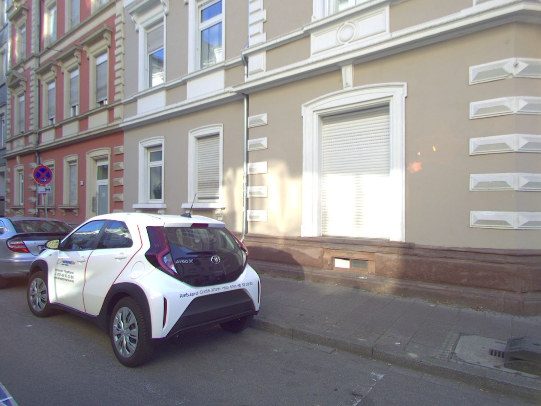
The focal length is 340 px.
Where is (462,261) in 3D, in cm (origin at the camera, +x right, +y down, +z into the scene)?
(288, 85, 533)

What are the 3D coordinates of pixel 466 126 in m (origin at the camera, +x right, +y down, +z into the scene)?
(2.99, -1.14, 5.42)

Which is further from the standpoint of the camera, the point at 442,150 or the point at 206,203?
the point at 206,203

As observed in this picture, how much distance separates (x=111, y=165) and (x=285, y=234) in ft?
25.0

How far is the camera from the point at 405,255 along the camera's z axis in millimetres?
5756

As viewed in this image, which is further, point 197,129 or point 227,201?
point 197,129

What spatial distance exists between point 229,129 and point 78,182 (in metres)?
8.07

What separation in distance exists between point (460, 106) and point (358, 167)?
6.19 ft

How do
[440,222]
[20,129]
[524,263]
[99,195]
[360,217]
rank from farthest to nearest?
[20,129], [99,195], [360,217], [440,222], [524,263]

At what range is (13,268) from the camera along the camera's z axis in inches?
235

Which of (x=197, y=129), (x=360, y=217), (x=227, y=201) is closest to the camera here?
(x=360, y=217)

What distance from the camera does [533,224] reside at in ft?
16.5

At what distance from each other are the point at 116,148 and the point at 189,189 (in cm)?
411

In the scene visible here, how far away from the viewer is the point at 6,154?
57.1ft

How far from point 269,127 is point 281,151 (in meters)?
0.61

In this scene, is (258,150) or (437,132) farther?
(258,150)

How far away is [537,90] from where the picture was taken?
5.10m

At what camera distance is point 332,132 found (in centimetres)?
693

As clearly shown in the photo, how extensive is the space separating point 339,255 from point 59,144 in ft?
43.0

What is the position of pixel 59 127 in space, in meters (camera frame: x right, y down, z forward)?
(-9.21, -3.19, 14.06)

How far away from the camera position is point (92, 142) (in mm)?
12409

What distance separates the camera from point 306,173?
22.7 ft

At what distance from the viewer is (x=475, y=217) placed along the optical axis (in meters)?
5.34
